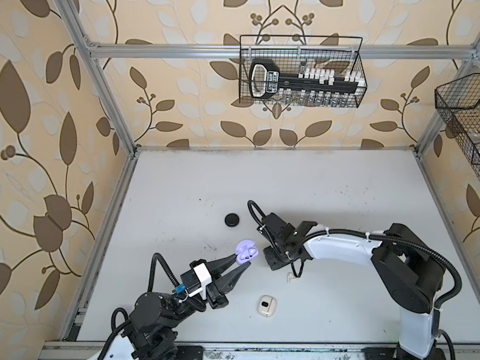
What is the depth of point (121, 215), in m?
1.04
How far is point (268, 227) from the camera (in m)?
0.73
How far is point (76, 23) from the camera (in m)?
0.87
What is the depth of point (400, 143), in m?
1.24
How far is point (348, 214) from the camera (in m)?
1.03
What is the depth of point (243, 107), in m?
1.12
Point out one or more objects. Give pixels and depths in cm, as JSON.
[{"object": "black round earbud case", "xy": [231, 220], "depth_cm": 101.0}, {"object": "black tool in basket", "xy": [265, 81], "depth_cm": 85.3}, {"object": "beige earbud case", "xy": [267, 306], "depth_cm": 81.9}]
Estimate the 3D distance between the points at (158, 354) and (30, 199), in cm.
47.7
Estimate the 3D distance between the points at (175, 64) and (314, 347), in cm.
92.7
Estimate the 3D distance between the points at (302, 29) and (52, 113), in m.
0.74
